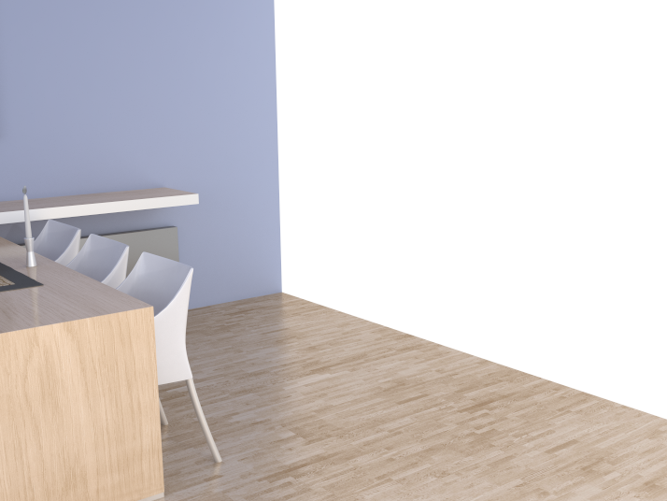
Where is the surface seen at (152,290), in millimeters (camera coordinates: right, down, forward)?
(-751, 165, 3446)

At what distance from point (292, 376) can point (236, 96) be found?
2.20m

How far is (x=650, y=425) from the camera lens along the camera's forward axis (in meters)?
3.58

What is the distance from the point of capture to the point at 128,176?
523 centimetres

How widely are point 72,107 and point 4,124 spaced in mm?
410

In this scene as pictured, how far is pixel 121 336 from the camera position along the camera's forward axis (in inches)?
111

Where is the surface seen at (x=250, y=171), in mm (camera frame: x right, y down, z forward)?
(-574, -547, 5762)

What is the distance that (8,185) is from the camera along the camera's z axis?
4798 mm

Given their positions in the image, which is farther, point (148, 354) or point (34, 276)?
point (34, 276)

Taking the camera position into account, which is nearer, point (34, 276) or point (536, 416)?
point (34, 276)

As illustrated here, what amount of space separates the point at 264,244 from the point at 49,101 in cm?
178

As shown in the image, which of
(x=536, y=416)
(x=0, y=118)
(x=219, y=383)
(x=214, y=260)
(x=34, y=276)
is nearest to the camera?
(x=34, y=276)

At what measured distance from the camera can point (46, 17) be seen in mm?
4791

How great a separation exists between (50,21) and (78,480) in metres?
3.00

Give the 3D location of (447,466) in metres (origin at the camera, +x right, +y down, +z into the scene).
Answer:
(0.45, 0.84, 3.22)

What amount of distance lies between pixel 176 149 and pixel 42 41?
1039mm

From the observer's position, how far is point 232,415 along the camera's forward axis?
3.77 metres

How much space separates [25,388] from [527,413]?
2.18m

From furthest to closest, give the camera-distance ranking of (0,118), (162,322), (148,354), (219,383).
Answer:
(0,118) > (219,383) > (162,322) > (148,354)

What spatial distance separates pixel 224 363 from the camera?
4498 mm

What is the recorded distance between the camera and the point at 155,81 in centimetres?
525

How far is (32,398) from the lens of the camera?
267 centimetres
